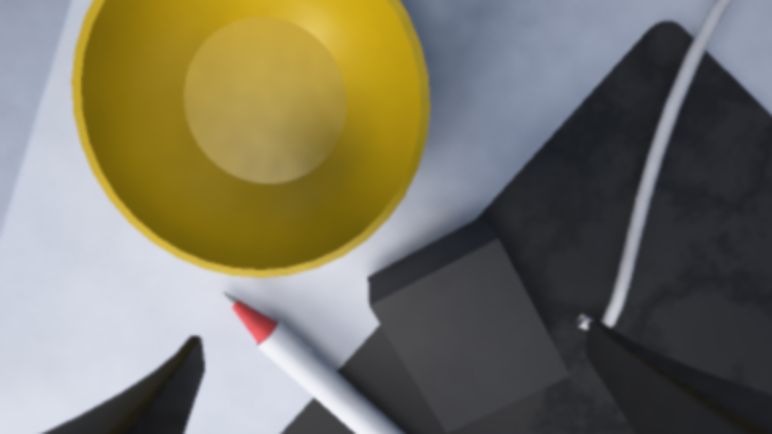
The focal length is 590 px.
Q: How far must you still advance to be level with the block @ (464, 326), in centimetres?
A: 7.7 cm.
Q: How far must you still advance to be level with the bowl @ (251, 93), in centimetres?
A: 10.8 cm.
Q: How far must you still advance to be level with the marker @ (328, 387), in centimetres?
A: 9.6 cm.
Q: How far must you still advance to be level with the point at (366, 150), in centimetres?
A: 9.8 cm.
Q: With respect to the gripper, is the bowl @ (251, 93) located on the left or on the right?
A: Should be left.
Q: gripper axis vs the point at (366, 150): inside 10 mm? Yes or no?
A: no
